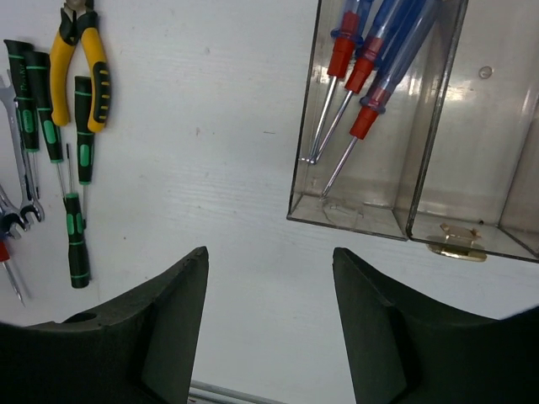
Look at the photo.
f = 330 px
Turning the camera which way, left or right, would succeed in moving the yellow-handled pliers at 93,55 toward the centre of the frame? left
Sorting the image centre and the yellow-handled pliers at 93,55 by x ascending, which comes first, the centre or the object? the object
